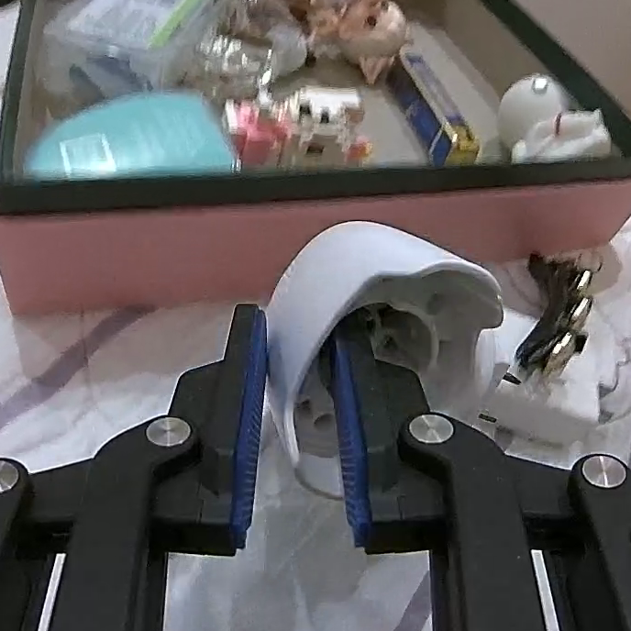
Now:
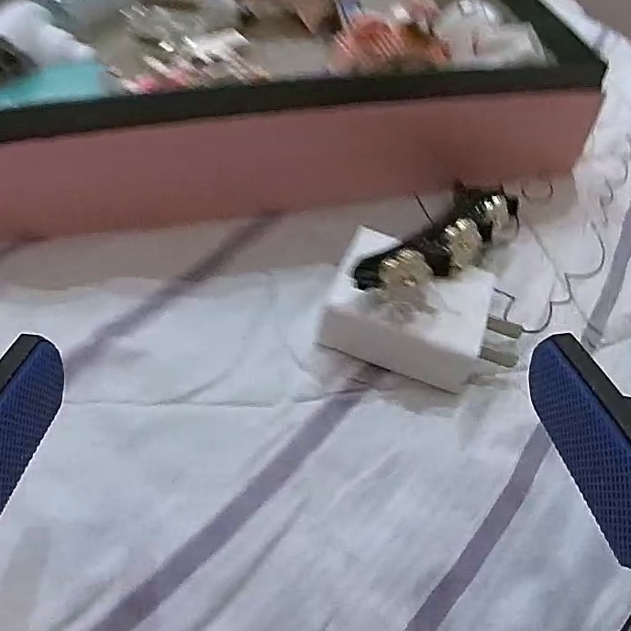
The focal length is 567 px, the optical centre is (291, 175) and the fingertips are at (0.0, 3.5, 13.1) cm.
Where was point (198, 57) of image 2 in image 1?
[306, 115]
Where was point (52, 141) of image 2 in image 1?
[181, 213]
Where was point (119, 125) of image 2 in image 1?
[261, 200]
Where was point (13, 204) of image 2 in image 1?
[121, 273]
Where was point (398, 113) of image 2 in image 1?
[501, 197]
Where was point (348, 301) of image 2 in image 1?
[506, 380]
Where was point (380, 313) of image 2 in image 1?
[528, 388]
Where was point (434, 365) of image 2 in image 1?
[564, 428]
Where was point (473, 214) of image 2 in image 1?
[577, 293]
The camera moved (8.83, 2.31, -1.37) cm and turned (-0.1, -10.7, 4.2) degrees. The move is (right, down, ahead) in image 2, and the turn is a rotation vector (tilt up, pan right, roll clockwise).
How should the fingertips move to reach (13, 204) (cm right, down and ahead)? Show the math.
In image 1: (121, 273)
Lens distortion: too large to triangulate
Depth by eye ≈ 19.0 cm
Right of the camera ≈ -10.2 cm
Down from the camera ≈ 1.0 cm
From the fingertips = (right, down, depth) - fingertips = (-10.2, 1.0, 19.0) - (0.0, 3.5, 13.1) = (-10.2, -2.5, 5.9) cm
Between the fingers? no
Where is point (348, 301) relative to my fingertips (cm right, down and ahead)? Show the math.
In image 1: (506, 380)
Lens distortion: too large to triangulate
Depth by eye ≈ 16.7 cm
Right of the camera = (x - centre x) * depth / focal length = (348 - 291) * 16.7 / 567 = 1.7 cm
Down from the camera = (y - centre y) * depth / focal length = (301 - 175) * 16.7 / 567 = 3.7 cm
From the fingertips = (right, down, depth) - fingertips = (1.7, 3.7, 16.7) - (0.0, 3.5, 13.1) = (1.7, 0.2, 3.6) cm
Between the fingers? no
